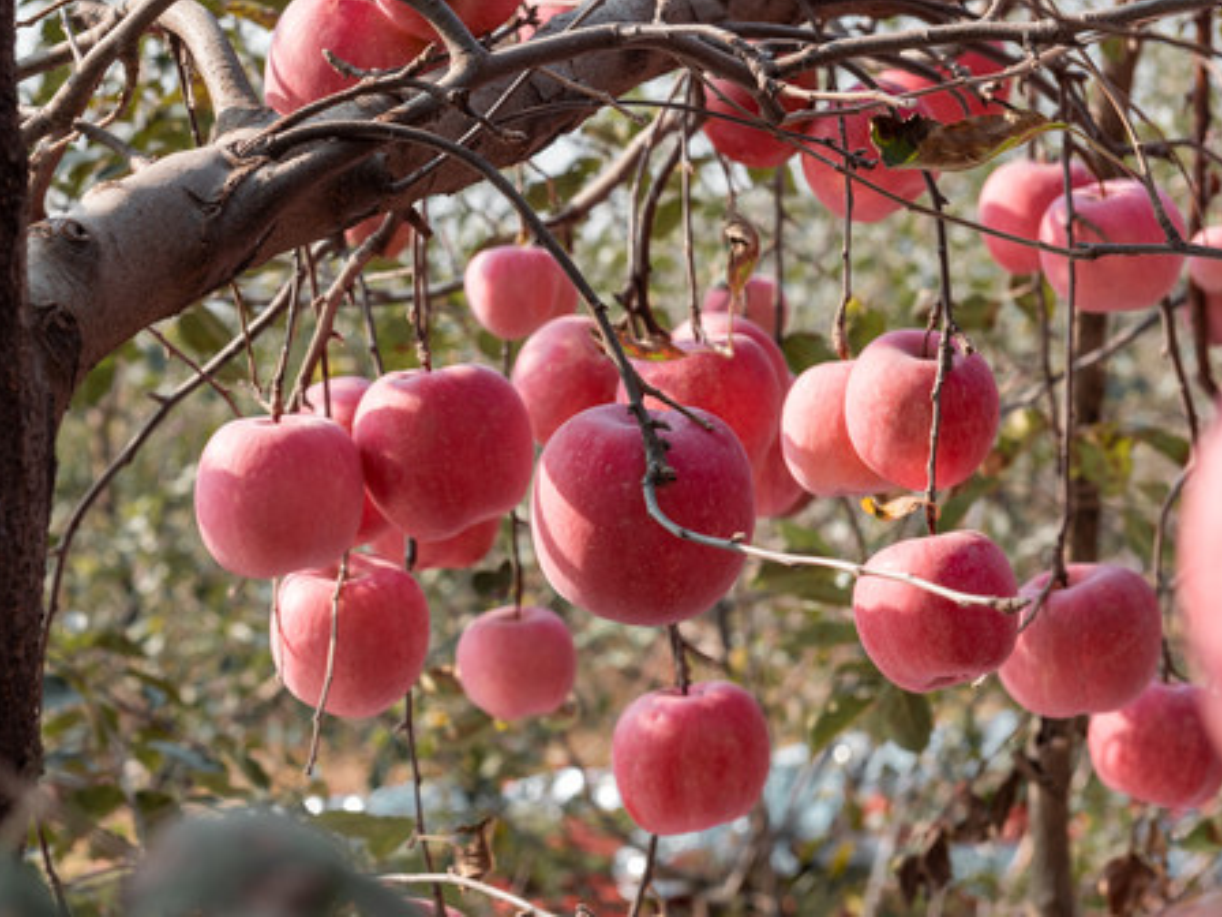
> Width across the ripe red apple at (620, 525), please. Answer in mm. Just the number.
84
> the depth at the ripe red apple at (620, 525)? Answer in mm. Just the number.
920
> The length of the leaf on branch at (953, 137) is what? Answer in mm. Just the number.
73
